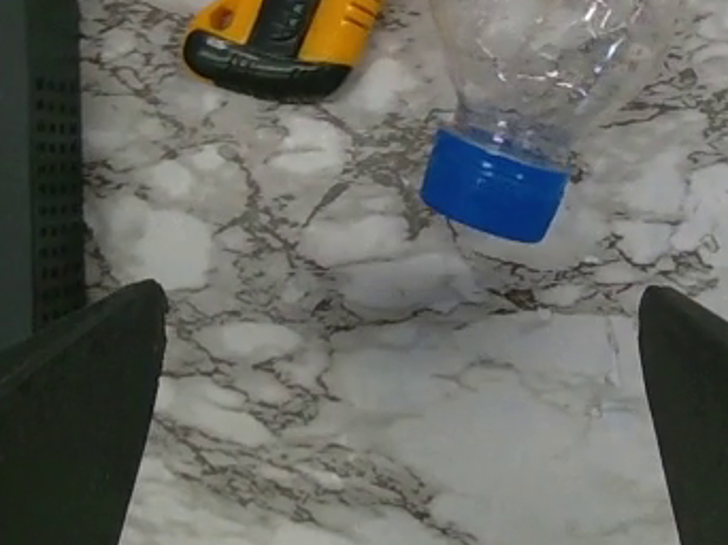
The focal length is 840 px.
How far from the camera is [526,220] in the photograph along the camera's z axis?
0.170 meters

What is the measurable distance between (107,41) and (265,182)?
5.5cm

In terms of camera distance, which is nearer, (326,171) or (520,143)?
(520,143)

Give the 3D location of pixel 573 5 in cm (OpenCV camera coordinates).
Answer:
(4.1, -5.2, 15.6)

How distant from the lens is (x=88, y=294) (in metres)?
0.225

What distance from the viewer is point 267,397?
0.725ft

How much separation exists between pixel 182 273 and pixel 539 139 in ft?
0.328

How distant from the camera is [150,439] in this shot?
22.8 cm

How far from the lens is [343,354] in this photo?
0.216m

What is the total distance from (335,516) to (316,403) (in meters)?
0.030

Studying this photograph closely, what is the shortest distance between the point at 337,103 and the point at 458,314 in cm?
6.1

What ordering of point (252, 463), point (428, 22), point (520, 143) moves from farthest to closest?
point (252, 463)
point (428, 22)
point (520, 143)

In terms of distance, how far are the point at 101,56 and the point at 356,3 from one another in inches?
2.82

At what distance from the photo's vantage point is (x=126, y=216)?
221mm

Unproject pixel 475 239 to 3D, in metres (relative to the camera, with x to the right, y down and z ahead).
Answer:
(0.028, -0.008, 0.207)

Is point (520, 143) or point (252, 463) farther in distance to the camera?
point (252, 463)

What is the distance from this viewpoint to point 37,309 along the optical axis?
20.2 centimetres

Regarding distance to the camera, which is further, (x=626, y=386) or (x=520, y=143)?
(x=626, y=386)

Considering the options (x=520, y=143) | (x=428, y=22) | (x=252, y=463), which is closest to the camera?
(x=520, y=143)

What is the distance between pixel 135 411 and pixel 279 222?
8.3cm

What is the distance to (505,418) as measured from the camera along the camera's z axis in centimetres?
21.1

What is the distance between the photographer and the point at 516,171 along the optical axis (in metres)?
0.167

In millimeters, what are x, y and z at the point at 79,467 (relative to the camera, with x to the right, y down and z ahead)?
(-39, 26, 120)
